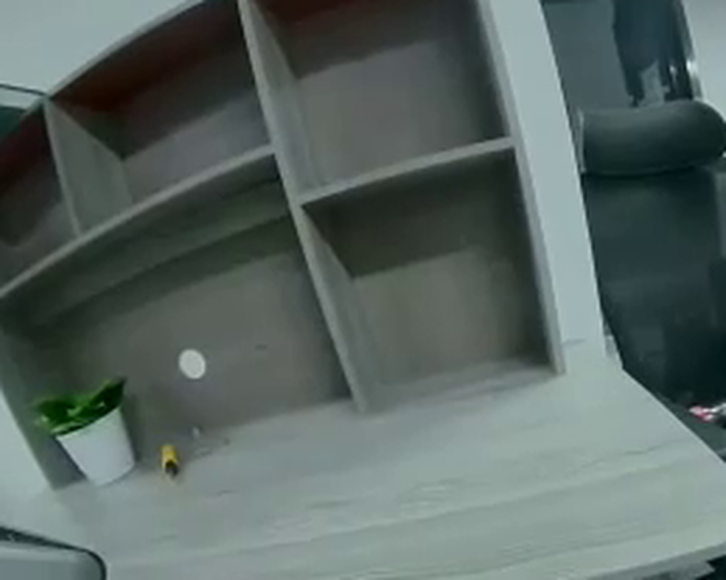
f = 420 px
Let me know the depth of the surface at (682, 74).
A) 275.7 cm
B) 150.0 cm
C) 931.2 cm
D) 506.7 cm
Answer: A)
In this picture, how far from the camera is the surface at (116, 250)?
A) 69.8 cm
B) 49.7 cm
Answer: A)
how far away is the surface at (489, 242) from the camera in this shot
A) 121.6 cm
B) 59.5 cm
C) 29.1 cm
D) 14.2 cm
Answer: B)
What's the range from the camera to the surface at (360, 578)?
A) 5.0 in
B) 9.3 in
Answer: B)
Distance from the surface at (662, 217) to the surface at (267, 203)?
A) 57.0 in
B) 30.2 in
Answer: B)
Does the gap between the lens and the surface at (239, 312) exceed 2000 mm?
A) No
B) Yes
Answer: A)
